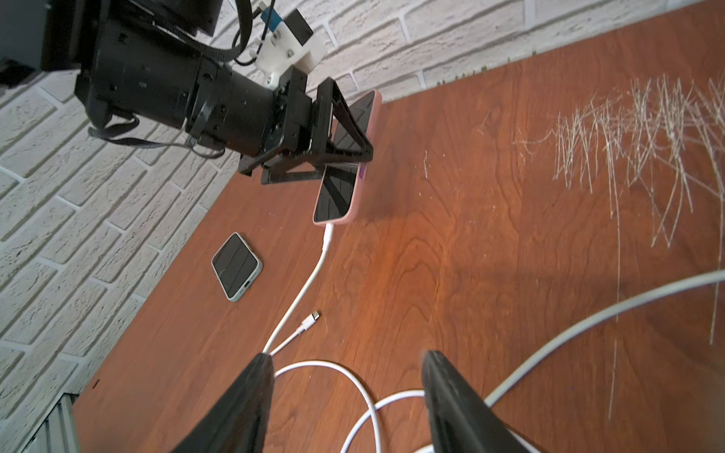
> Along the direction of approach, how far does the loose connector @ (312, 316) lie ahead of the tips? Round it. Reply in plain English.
Approximately 17 centimetres.
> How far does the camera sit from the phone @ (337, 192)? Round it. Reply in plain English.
Estimated at 27 centimetres.
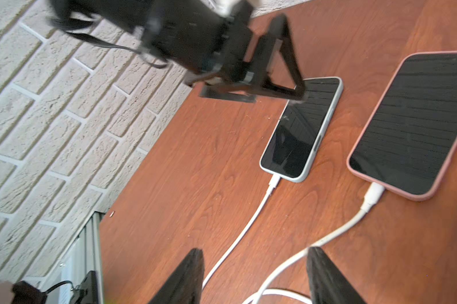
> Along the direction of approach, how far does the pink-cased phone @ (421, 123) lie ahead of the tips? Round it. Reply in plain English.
Approximately 12 centimetres.
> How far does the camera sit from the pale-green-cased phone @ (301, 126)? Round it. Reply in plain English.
Estimated at 28 centimetres.
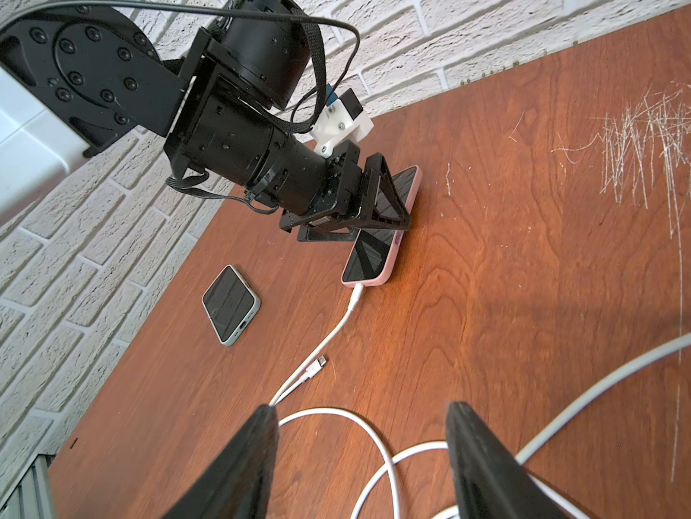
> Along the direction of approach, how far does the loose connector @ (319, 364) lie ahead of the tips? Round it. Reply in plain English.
Approximately 16 centimetres.
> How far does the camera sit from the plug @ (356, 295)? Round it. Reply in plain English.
Estimated at 31 centimetres.
